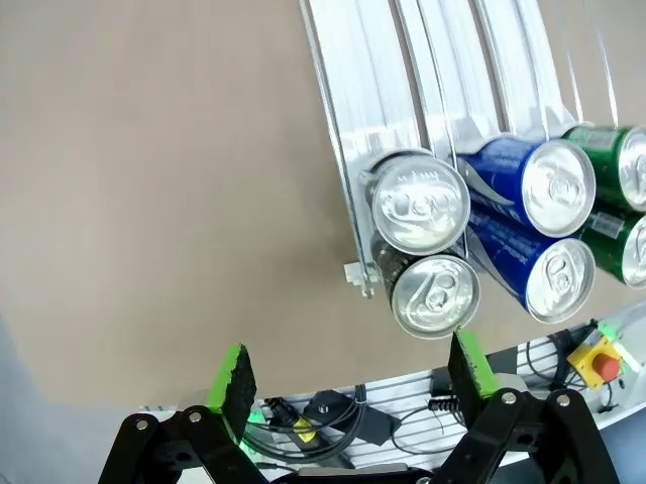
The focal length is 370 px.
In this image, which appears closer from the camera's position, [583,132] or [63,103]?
[583,132]

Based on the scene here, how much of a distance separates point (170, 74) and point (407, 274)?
262 millimetres

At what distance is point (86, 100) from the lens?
287 millimetres

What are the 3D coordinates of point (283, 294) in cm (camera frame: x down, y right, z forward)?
(4.5, -3.5, 33.5)

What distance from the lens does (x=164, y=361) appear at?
0.363m

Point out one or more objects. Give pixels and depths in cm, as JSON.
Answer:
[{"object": "Pocari cans", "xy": [550, 187], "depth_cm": 16.1}]

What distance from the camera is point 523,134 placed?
0.280 metres

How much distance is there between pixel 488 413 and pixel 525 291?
0.115m

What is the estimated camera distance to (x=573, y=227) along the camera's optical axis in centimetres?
16.5

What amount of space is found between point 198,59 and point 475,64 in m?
0.240

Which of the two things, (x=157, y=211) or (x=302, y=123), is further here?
(x=157, y=211)

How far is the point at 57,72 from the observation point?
277 millimetres

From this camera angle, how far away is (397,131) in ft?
0.935

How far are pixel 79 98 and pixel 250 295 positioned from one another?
0.266m

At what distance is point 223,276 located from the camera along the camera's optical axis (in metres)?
0.332

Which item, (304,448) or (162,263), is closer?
(162,263)

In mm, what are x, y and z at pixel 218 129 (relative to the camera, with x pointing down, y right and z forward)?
(-101, -88, 295)

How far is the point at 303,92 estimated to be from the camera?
0.285m
